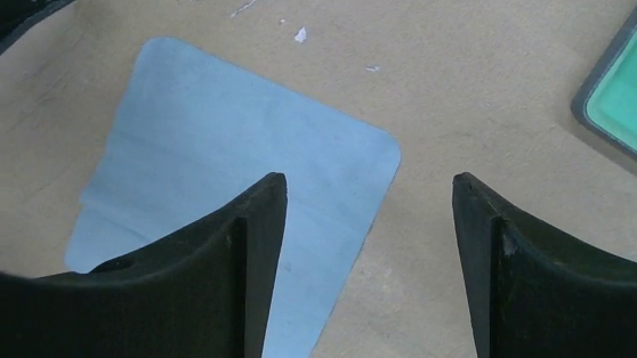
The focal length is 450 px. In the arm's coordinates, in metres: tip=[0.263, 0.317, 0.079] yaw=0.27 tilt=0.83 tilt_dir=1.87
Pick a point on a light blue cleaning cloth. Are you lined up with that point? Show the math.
Light blue cleaning cloth: pixel (203, 125)
Where the gripper would land if lowered straight down: (376, 158)
Gap right in the image ~ -0.084 m
Gap up in the image ~ 0.017 m
Image right, in the arm's axes = (cos(yaw), sin(yaw)) = (cos(0.27), sin(0.27)) = (0.964, 0.267)
Image up, in the arm's axes = (-sin(yaw), cos(yaw)) = (-0.267, 0.964)
Move = gap right * image right + gap up * image up = -0.084 * (0.964, 0.267) + 0.017 * (-0.267, 0.964) = (-0.086, -0.006) m
Goal = tip + move = (0.263, 0.317) + (-0.086, -0.006) = (0.177, 0.311) m
Distance to move = sqrt((-0.086)**2 + (-0.006)**2) = 0.086 m
Lined up (within 0.02 m)? 0.086 >= 0.02, so no
